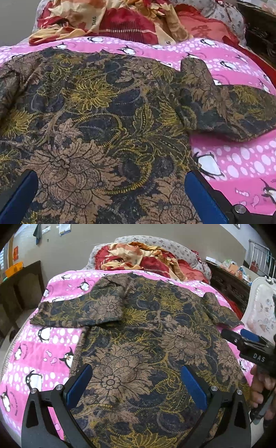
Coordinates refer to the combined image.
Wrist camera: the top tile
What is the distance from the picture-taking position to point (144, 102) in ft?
0.975

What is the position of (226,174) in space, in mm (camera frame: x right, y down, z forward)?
(133, 87, 222)

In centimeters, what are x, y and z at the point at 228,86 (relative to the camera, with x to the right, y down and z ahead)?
(19.5, -5.4, 33.7)

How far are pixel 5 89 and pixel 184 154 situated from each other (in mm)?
340

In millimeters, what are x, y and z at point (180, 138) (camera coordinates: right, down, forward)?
(64, 39, 255)

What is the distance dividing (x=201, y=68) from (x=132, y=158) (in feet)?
0.639

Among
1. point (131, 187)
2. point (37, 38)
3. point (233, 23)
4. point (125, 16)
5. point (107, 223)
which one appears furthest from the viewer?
point (233, 23)

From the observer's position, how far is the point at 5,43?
1158mm

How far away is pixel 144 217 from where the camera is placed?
168 millimetres

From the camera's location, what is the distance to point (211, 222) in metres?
0.071

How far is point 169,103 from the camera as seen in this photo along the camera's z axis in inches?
11.88

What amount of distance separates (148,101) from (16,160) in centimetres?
23.3

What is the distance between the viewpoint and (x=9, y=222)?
0.171ft

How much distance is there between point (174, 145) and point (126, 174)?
0.269 feet

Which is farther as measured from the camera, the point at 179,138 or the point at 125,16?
the point at 125,16

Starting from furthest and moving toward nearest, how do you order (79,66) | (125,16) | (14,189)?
(125,16), (79,66), (14,189)

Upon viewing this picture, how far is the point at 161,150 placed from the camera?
0.240 meters

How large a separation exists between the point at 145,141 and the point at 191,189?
154mm

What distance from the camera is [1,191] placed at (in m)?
0.162

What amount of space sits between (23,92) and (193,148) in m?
0.342

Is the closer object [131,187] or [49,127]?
[131,187]

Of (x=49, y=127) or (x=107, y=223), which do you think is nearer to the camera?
(x=107, y=223)

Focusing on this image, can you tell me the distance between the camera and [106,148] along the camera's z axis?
0.239m
